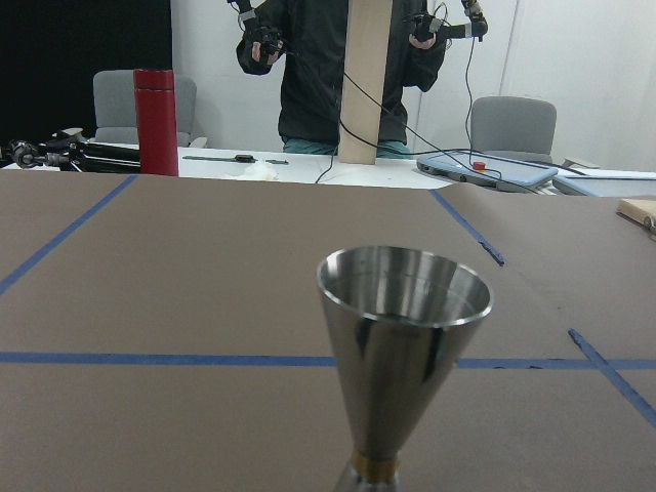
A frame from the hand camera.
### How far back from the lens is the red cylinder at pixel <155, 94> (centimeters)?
Around 77.1 cm.

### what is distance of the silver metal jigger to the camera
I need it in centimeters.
Around 14.6 cm.

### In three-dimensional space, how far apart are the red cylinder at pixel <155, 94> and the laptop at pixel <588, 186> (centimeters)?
Around 92.7 cm.

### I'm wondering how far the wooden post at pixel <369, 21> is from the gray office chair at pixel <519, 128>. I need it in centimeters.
Around 133.9 cm.

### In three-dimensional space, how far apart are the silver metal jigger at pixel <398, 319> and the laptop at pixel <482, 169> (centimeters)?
Around 105.6 cm.

